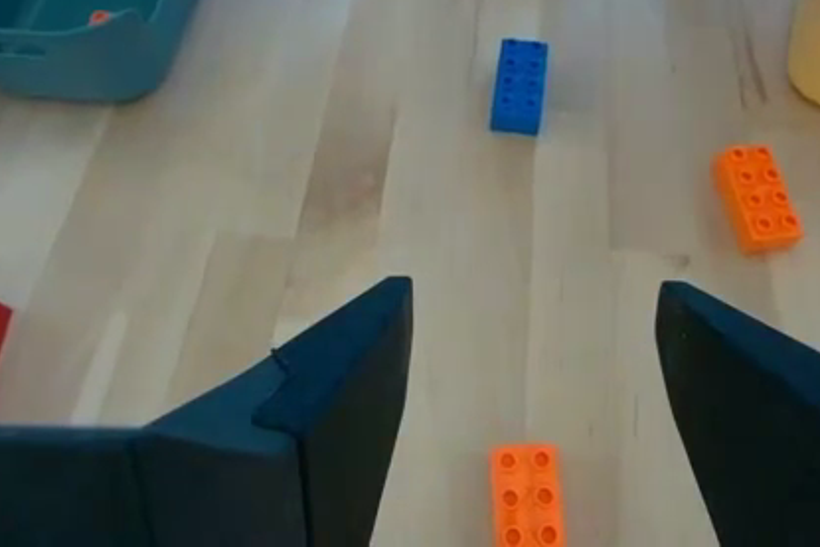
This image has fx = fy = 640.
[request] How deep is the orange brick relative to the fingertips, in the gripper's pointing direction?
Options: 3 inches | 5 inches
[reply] 5 inches
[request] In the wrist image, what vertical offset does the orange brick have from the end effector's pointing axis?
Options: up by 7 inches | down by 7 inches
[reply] down by 7 inches
